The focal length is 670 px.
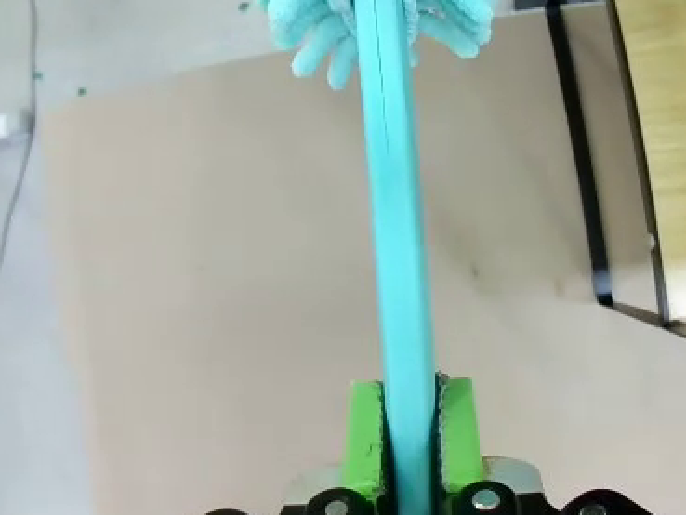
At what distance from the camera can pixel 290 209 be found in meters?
0.463

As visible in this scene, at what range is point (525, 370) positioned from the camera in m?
0.437

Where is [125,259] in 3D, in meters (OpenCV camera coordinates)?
(-0.162, 0.002, 0.486)

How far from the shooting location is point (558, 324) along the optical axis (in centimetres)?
43.3

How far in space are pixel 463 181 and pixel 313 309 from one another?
0.134 meters

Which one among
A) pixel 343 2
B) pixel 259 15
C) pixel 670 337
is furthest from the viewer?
pixel 259 15

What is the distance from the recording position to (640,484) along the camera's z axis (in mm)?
423

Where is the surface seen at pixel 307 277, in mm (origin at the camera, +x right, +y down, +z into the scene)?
(-24, 14, 462)

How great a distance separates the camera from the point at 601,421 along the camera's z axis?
1.404 ft

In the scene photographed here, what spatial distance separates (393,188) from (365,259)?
1.067ft

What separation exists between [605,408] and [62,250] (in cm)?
41.5

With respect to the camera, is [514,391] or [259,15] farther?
[259,15]

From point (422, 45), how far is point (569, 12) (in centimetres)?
10.6

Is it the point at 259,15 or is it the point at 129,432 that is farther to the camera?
the point at 259,15

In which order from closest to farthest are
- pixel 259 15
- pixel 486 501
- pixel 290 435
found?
1. pixel 486 501
2. pixel 290 435
3. pixel 259 15

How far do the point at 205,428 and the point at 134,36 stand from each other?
1.201 metres

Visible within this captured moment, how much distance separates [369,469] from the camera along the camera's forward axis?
4.69 inches

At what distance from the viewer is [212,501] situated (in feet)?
1.568

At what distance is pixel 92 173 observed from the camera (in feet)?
1.607

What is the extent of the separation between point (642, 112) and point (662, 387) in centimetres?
23.2

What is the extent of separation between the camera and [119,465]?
1.612ft

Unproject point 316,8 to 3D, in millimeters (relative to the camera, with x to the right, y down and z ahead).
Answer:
(-6, -56, 145)

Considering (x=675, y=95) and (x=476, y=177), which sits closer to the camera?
(x=675, y=95)
